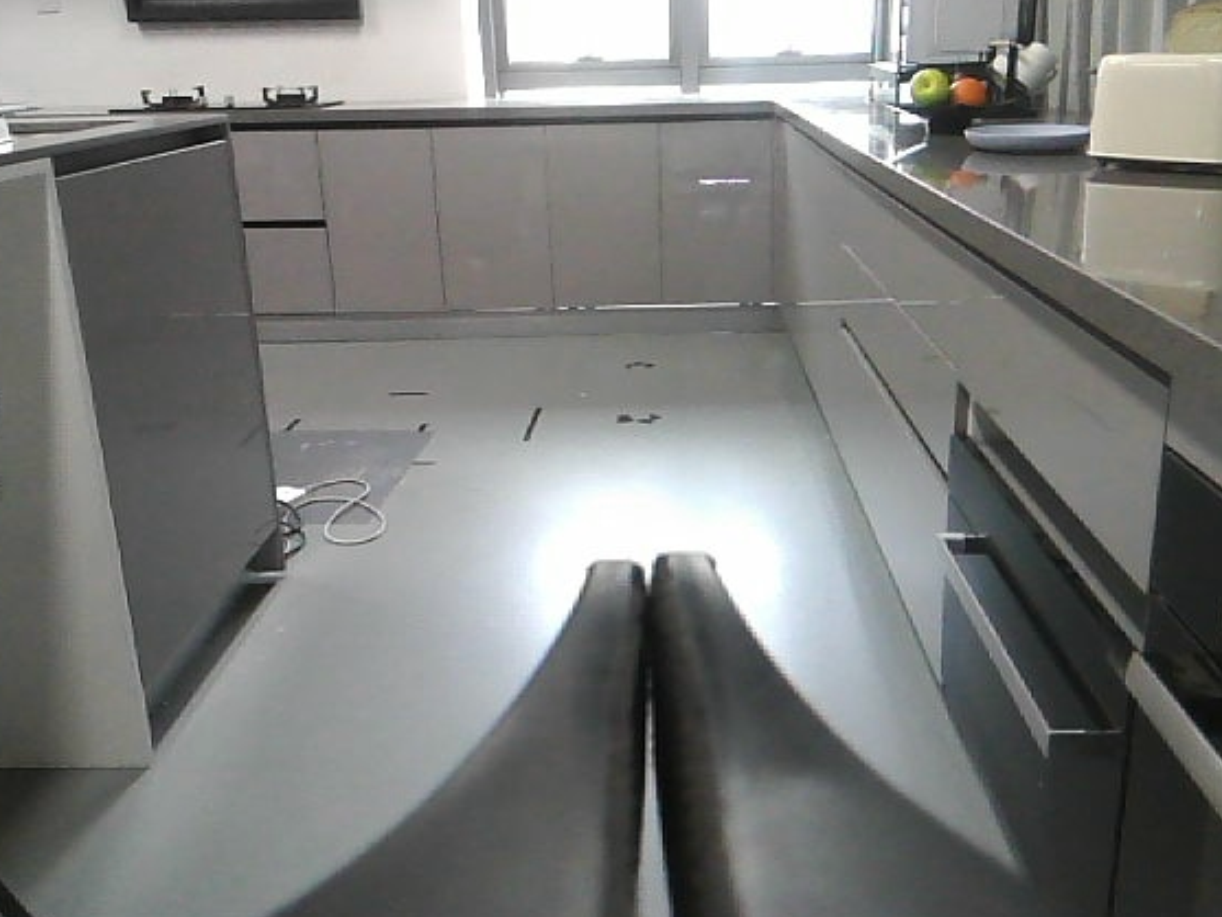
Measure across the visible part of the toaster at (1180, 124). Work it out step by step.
Real span ≈ 15.1 cm
Endpoints: (1180, 53), (1180, 167)
Apparent span = 167 - 53 = 114 px
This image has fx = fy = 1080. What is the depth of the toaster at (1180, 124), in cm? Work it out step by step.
Depth = focal length · real span / apparent span = 1080 · 15.1 / 114 = 143.1 cm
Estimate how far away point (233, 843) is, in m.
1.429
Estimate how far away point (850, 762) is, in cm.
7.6
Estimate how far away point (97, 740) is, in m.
1.613
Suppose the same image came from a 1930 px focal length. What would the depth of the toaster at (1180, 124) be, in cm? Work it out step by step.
Depth = focal length · real span / apparent span = 1930 · 15.1 / 114 = 255.6 cm
